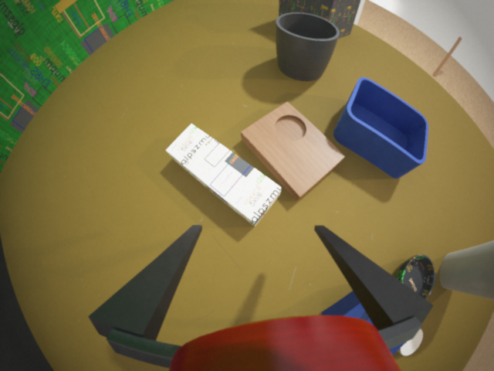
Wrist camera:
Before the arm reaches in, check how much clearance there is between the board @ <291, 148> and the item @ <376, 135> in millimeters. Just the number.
21
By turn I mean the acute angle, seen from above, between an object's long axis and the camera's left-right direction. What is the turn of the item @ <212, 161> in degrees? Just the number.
39
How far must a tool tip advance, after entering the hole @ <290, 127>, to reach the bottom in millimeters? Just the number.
6
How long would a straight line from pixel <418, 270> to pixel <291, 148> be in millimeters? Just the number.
231
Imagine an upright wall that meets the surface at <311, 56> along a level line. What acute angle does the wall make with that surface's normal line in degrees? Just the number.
87
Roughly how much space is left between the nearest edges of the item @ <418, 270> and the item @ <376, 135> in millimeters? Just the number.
103
